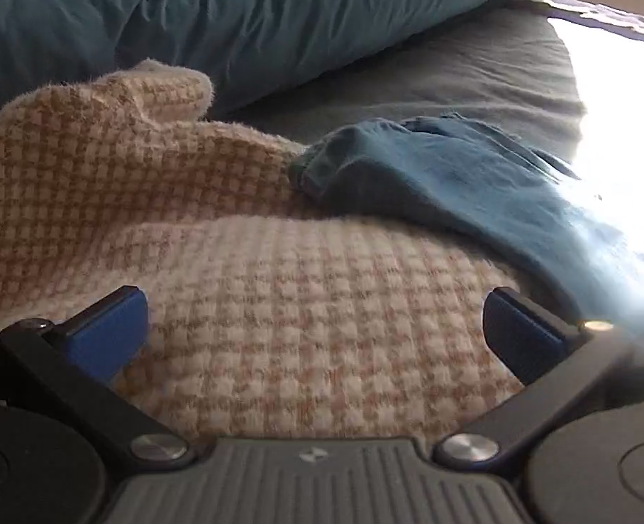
Which has the larger distance to the camera, the grey bed sheet at (446,69) or pixel (346,490)?
grey bed sheet at (446,69)

Which would the camera see as farther away: pixel (353,263) or pixel (313,181)?
pixel (313,181)

Depth reading at the blue denim garment at (482,183)? Use inches. Leave out the unit.
11.4

With pixel (84,330) as zero, what's the depth of pixel (478,173)? Use inches. Leave out the unit.
7.6

Verify: pixel (27,335) has smaller depth from the camera than pixel (322,275). Yes or no?
yes

